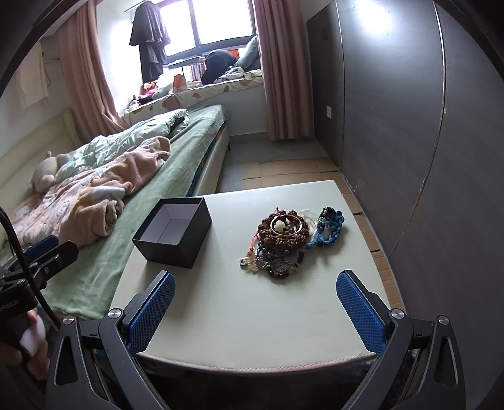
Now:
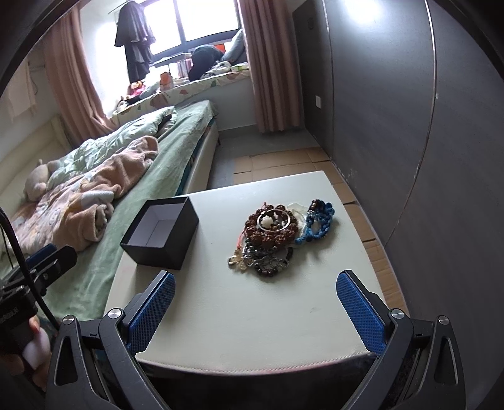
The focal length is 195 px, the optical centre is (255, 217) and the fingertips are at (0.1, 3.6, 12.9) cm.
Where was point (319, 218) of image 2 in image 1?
[329, 225]
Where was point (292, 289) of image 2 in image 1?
[301, 292]
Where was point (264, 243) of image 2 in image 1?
[276, 246]
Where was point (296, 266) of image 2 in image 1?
[307, 269]
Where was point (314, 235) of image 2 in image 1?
[324, 240]
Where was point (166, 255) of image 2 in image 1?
[180, 253]
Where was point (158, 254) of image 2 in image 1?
[171, 252]
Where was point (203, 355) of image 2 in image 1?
[210, 353]
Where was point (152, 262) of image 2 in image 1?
[163, 259]
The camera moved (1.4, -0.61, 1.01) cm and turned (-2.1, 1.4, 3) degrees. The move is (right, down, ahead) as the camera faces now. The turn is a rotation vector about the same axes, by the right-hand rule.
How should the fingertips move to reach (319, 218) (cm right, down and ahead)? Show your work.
In image 1: (329, 225)
Lens distortion: small
With the camera's turn undone = (329, 225) rotated by (2.1, -1.4, -3) degrees = (324, 214)
Disparity in x = 324 − 319 = 5 px, too small to triangulate
Depth by eye ≈ 30.3 cm
Right of the camera ≈ 10.4 cm
Down from the camera ≈ 0.3 cm
From the fingertips = (right, down, depth) − fingertips = (10.4, 0.3, 30.3) − (0.1, 3.6, 12.9) = (10.3, -3.3, 17.4) cm
If I closed now, would that point be between the fingertips? no
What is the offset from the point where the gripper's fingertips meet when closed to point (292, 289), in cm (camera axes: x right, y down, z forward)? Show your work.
In image 1: (301, 292)
Lens distortion: small
With the camera's turn undone = (301, 292) rotated by (2.1, -1.4, -3) degrees = (299, 281)
Disparity in y = 281 − 289 = -8 px, too small to triangulate
Depth by eye ≈ 24.0 cm
Right of the camera ≈ 4.9 cm
Down from the camera ≈ 9.6 cm
From the fingertips = (right, down, depth) − fingertips = (4.9, 9.6, 24.0) − (0.1, 3.6, 12.9) = (4.8, 6.0, 11.1) cm
If I closed now, would that point be between the fingertips? no
